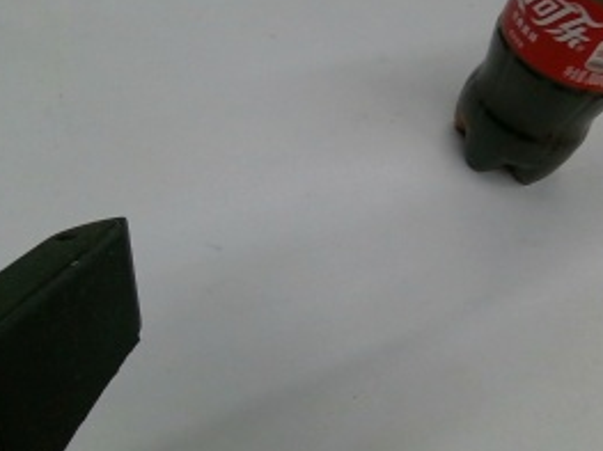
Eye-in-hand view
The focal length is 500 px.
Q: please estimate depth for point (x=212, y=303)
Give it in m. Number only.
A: 0.192
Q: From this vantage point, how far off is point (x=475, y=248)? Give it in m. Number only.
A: 0.219
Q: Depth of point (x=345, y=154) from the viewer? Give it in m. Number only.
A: 0.240
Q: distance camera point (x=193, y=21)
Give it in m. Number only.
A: 0.281
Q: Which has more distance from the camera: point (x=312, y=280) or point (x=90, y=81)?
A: point (x=90, y=81)
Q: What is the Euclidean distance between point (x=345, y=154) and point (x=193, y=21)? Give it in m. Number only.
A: 0.119
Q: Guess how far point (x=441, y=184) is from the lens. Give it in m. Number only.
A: 0.236
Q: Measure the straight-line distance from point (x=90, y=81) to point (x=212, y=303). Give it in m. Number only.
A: 0.131
